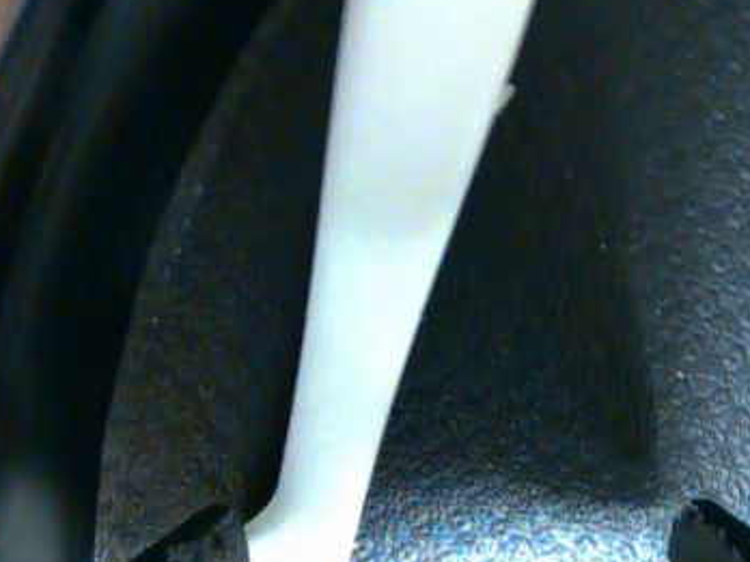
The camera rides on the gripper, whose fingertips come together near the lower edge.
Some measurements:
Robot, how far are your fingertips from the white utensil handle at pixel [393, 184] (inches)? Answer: 1.9
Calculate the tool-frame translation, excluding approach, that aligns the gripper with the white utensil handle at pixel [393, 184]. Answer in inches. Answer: left by 0.3 and up by 1.8
